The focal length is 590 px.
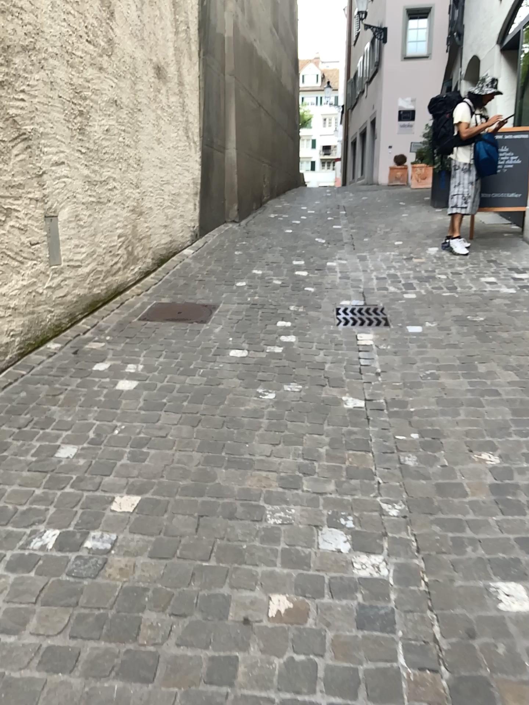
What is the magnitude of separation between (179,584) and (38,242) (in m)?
2.32

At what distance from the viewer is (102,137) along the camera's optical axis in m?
4.15

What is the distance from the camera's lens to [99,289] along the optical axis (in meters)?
4.17

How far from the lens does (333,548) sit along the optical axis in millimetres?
1908

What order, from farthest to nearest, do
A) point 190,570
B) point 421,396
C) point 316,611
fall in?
point 421,396, point 190,570, point 316,611

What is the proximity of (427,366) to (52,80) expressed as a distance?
276 cm

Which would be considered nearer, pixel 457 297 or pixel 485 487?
pixel 485 487

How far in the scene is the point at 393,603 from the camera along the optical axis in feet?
5.57

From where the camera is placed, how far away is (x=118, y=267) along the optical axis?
4.51 m

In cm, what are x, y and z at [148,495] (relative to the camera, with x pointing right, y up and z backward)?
(-42, -55, -215)

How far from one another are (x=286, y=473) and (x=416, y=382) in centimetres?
112

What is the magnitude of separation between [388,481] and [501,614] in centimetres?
68

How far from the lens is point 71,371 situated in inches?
126

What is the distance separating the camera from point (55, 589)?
1717 millimetres

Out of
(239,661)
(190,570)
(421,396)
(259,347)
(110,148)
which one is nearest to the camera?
(239,661)

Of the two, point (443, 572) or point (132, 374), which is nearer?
point (443, 572)

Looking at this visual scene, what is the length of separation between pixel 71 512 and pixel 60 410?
32.6 inches

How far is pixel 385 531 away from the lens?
2000 millimetres

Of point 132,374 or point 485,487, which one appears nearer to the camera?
point 485,487

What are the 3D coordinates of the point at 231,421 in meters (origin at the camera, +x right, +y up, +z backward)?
(-0.15, -0.35, -2.71)

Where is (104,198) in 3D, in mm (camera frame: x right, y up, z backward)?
(-1131, 1044, -4219)

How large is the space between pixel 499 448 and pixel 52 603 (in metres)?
1.79

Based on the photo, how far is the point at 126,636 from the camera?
158 centimetres
